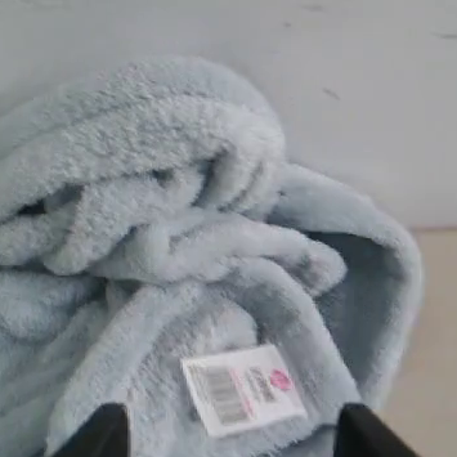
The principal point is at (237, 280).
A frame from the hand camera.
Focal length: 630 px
Locate the white label in 3D relative to the camera. Output x, y, z in cm, where the axes are x forward, y left, z up.
(22.8, -0.2, -4.0)

